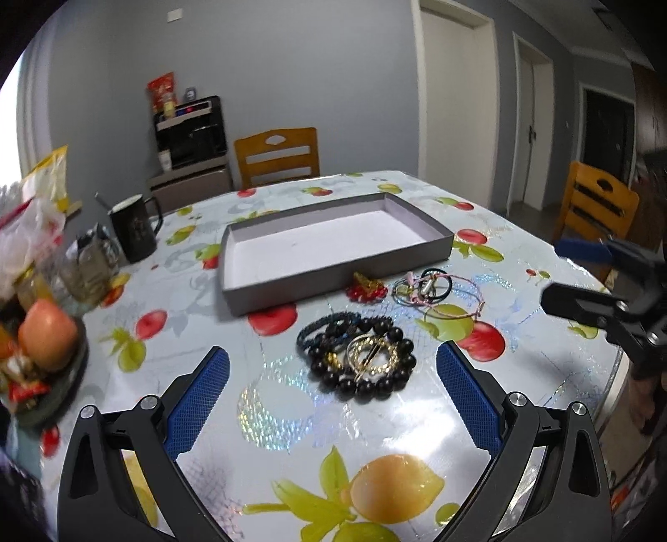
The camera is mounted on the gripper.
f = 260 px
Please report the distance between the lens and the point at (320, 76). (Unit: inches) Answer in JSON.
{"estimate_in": 46.0}
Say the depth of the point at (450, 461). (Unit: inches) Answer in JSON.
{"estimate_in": 5.1}
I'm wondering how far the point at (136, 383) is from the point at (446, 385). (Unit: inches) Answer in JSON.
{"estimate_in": 10.8}
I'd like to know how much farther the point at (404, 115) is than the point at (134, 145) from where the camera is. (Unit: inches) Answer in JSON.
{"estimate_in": 17.1}
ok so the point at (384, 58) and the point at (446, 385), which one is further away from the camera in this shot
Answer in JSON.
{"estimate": "point at (384, 58)"}
